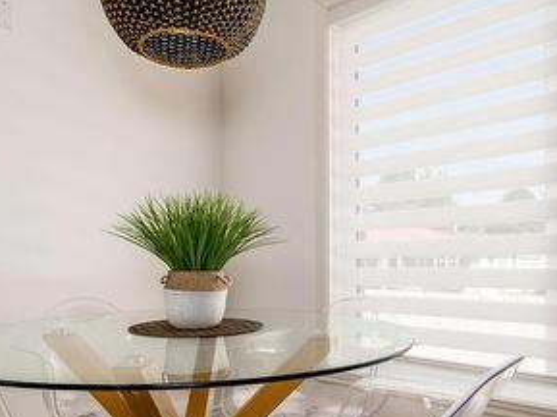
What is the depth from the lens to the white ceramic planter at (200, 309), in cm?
163.7
